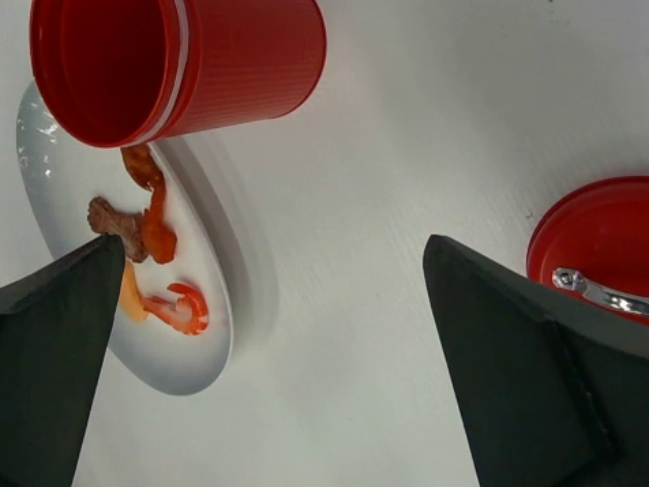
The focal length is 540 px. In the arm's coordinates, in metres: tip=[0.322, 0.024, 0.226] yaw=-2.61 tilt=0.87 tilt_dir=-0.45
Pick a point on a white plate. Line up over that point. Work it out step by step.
White plate: pixel (64, 172)
Where the gripper would land: (466, 157)
Offset right in the image ≈ -0.378 m
Offset up in the image ≈ -0.041 m
Image right, in the arm's axes = (cos(yaw), sin(yaw)) = (cos(-2.61), sin(-2.61)) = (-0.862, -0.507)
Image up, in the arm's axes = (-sin(yaw), cos(yaw)) = (0.507, -0.862)
Move = offset right * image right + offset up * image up = -0.378 * (-0.862, -0.507) + (-0.041) * (0.507, -0.862) = (0.305, 0.227) m
New position = tip + move = (0.322, 0.024) + (0.305, 0.227) = (0.627, 0.251) m
Distance to move = sqrt(0.305^2 + 0.227^2) = 0.380 m
Lined up already (within 0.02 m)? 0.380 >= 0.02, so no
